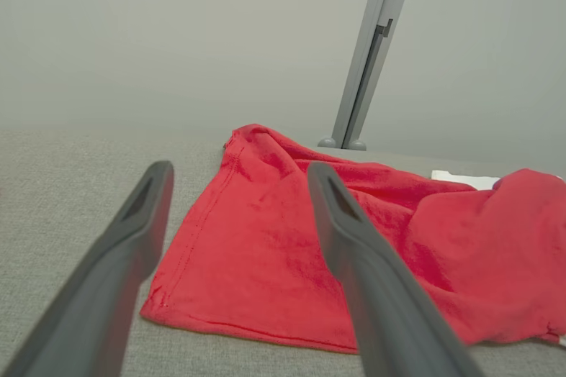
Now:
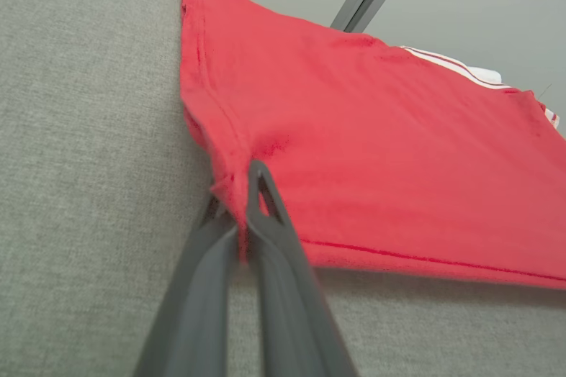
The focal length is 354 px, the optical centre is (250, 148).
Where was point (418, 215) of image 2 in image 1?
hidden
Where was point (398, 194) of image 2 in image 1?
hidden
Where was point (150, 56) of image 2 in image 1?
[194, 183]
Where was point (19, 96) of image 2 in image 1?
hidden
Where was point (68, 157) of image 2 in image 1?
hidden
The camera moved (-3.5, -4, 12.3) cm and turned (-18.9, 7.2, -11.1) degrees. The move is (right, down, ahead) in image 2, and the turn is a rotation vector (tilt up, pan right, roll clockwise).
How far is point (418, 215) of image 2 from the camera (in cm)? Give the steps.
In image 1: hidden, so can't triangulate
Depth by eye ≈ 18.8 cm
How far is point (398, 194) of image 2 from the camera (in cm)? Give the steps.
In image 1: hidden, so can't triangulate
Depth by eye ≈ 19.2 cm
